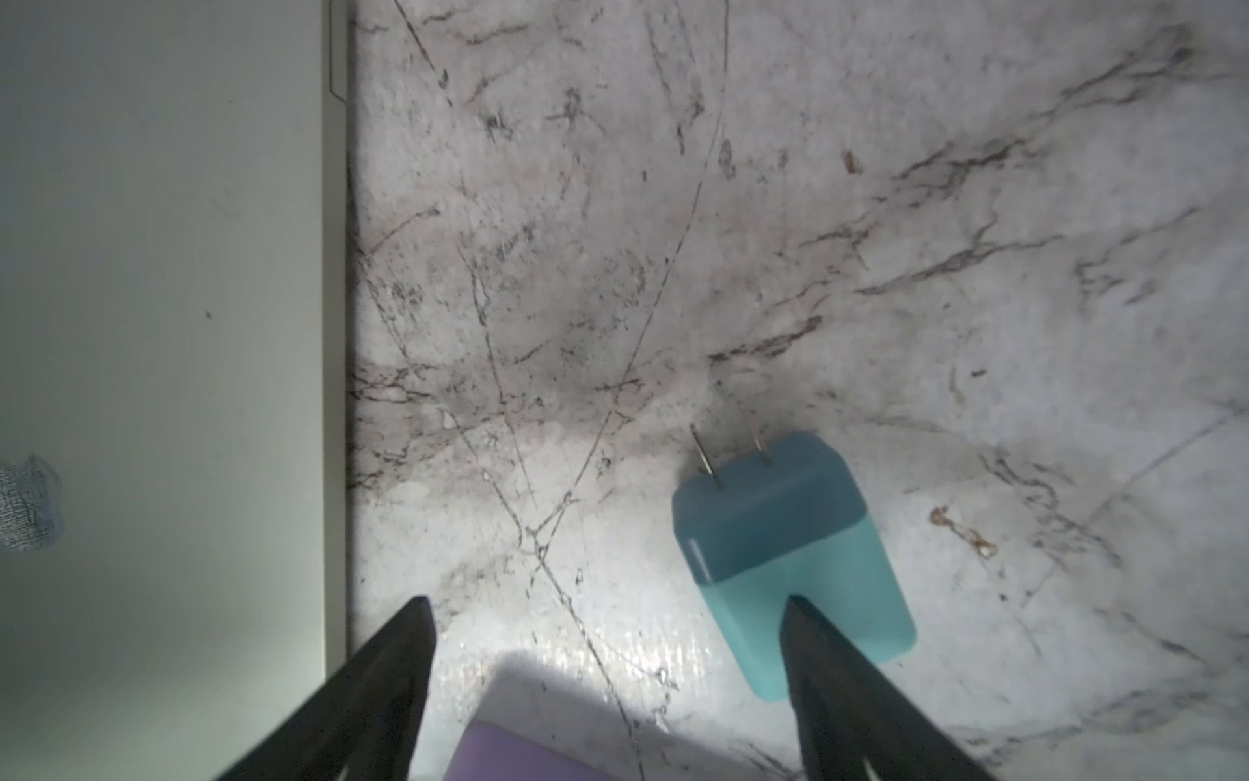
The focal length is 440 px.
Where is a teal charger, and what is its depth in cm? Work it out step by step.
Position in the image: (790, 547)
Edges: (703, 598), (875, 526)
Size in the image = √((875 − 703)² + (598 − 526)²) = 186 px
Real size ≈ 3.8 cm
Distance = focal length × real size ÷ size in the image = 440 × 3.8 ÷ 186 = 9.0 cm
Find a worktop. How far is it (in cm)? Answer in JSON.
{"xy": [878, 236], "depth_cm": 11.1}
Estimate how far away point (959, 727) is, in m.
0.12
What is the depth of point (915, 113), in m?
0.11
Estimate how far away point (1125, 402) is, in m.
0.11
